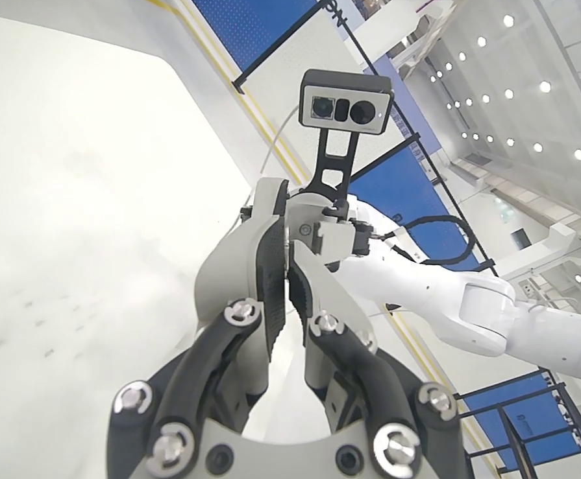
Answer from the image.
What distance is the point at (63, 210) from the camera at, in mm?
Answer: 298
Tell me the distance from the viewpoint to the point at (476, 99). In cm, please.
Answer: 626.5
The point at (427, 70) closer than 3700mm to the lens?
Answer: No
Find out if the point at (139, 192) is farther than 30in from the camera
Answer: No
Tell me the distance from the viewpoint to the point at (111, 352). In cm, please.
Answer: 27.5
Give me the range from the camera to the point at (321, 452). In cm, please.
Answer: 6.2
